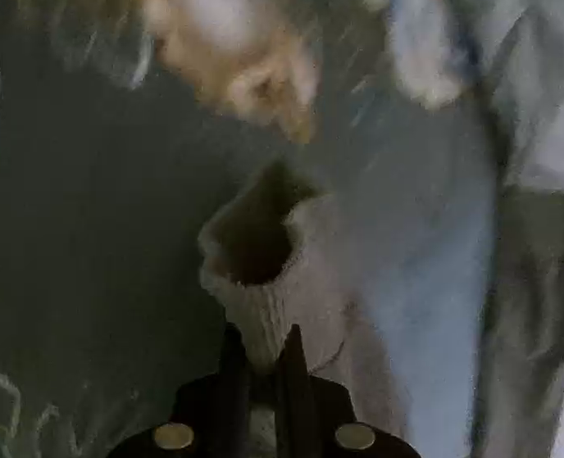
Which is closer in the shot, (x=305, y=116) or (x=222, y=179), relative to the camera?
(x=222, y=179)

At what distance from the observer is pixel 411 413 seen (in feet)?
1.048

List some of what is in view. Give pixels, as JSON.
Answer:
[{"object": "grey sleeve", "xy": [259, 257]}]

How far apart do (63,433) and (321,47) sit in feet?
0.705

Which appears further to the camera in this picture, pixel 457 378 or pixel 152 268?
pixel 457 378

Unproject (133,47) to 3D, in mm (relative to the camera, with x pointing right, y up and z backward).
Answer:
(-53, 65, -166)

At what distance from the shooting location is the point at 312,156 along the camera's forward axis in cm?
24.1

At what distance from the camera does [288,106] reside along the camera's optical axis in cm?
22.8

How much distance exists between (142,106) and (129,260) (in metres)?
0.054

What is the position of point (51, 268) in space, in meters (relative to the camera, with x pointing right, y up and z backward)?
(-0.070, -0.013, -0.142)

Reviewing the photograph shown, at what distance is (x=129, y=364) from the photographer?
162 millimetres

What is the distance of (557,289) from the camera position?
418 millimetres

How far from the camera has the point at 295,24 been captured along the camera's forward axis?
235mm

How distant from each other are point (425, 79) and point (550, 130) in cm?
13.9

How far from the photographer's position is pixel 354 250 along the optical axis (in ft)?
0.873

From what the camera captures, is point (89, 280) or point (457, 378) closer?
point (89, 280)

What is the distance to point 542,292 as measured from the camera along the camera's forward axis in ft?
1.360

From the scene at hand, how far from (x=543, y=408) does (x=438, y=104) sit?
352 mm
